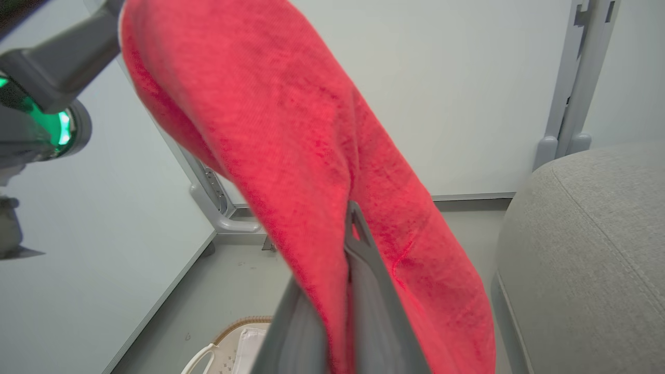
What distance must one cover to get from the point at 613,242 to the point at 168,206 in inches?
32.62

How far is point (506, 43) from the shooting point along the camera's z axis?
497mm

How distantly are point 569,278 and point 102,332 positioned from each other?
0.794 meters

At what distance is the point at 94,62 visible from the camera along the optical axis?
81mm

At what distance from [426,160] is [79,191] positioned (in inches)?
30.52

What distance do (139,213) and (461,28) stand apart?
2.670 ft

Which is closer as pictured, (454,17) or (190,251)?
(454,17)

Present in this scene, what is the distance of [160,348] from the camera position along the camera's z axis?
1.997 ft

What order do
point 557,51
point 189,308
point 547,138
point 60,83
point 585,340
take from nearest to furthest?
point 60,83
point 585,340
point 557,51
point 547,138
point 189,308

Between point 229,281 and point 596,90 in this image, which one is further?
point 229,281

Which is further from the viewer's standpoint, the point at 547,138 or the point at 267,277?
the point at 267,277

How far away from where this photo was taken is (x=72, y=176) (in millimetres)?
470

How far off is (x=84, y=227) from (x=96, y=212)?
36 mm

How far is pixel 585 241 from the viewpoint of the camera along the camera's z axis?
261mm

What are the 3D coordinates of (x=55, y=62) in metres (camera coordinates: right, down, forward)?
(-0.089, -0.040, 0.076)

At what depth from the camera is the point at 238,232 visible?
2.611 ft

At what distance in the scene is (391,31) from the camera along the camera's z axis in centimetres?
52.7

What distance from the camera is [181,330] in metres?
0.641

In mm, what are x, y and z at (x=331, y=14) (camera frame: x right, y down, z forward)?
(-3, -362, 530)

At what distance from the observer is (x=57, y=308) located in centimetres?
43.4

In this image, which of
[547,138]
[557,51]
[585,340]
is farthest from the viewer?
[547,138]

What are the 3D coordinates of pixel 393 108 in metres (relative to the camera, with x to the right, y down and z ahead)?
(0.148, -0.189, 0.618)

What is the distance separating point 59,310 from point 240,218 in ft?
1.844
